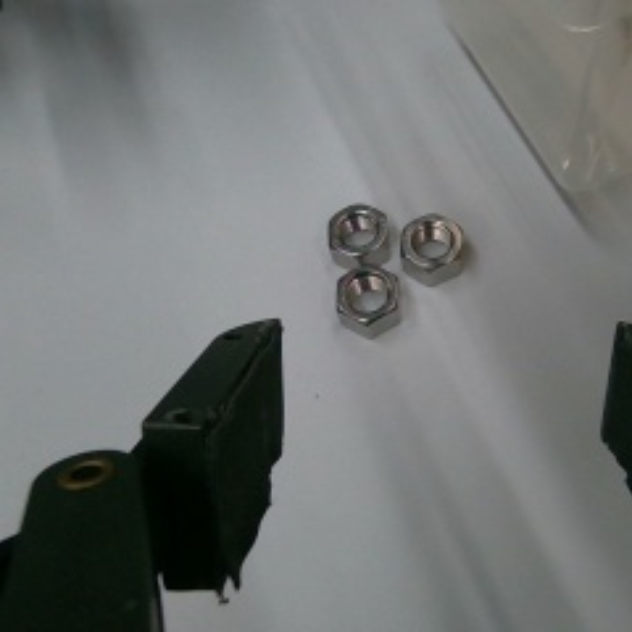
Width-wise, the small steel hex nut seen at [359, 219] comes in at 22 mm.
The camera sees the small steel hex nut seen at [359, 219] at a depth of 209 mm.
